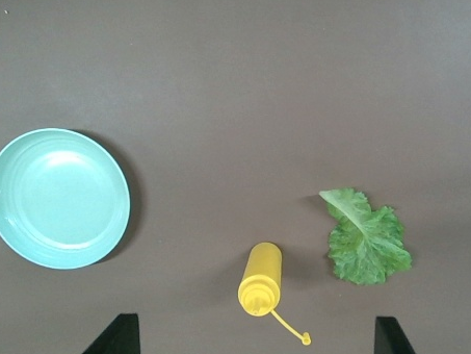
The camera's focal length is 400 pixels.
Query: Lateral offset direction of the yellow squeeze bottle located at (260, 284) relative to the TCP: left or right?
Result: I'd say left.
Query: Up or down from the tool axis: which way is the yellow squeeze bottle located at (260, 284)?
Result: Shift down.
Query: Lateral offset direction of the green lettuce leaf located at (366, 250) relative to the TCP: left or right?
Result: I'd say right.
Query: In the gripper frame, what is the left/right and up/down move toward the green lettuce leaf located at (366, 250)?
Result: Move 12.7 centimeters right and 8.7 centimeters down.
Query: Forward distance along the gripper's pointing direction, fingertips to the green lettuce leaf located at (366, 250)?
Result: The green lettuce leaf located at (366, 250): 39.9 centimeters.
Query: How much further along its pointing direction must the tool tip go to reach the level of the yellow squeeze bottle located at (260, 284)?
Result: 27.4 centimeters.
